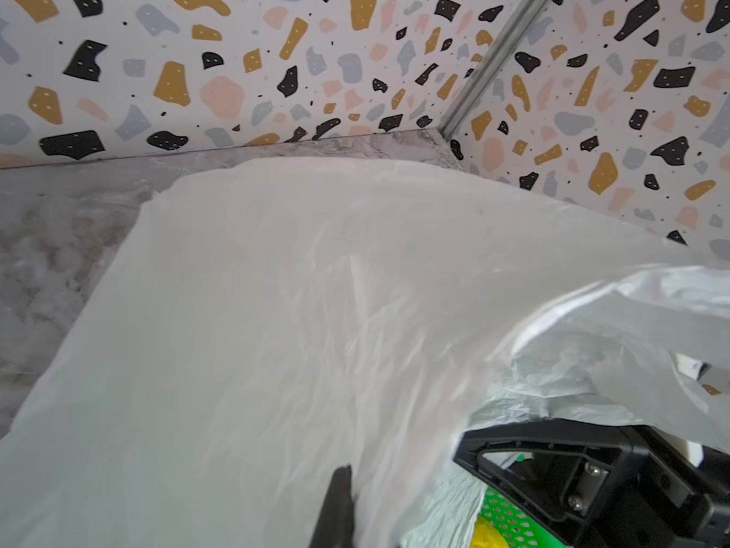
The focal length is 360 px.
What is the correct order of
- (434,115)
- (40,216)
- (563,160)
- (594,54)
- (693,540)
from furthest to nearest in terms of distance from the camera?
1. (434,115)
2. (563,160)
3. (594,54)
4. (40,216)
5. (693,540)

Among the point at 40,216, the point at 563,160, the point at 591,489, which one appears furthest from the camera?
the point at 563,160

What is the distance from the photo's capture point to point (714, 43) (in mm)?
497

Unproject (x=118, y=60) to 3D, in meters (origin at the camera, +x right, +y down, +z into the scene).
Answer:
(-0.243, -0.197, 0.357)

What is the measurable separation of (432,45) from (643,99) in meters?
0.330

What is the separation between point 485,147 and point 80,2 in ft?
2.189

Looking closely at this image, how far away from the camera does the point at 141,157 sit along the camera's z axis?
435 mm

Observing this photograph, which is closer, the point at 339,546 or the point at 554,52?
the point at 339,546

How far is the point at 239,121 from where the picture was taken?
49.9cm

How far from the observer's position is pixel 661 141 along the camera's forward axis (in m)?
0.560

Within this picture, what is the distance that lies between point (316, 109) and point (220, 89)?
6.19 inches

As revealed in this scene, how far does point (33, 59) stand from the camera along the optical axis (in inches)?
12.54

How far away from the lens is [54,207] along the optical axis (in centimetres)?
36.2

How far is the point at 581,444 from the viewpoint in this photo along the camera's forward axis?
0.173 m

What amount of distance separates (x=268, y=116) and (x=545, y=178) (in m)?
0.511

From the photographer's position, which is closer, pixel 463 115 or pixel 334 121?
pixel 334 121

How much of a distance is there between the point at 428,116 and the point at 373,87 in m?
0.197

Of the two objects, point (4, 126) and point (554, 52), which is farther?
point (554, 52)

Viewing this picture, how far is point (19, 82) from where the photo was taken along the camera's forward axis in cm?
32.4

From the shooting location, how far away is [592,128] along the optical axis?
61.8cm

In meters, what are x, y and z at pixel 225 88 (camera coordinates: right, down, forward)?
(-0.172, -0.213, 0.449)

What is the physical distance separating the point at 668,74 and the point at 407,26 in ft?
1.256

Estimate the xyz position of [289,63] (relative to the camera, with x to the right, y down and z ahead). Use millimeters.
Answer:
(-98, -254, 473)
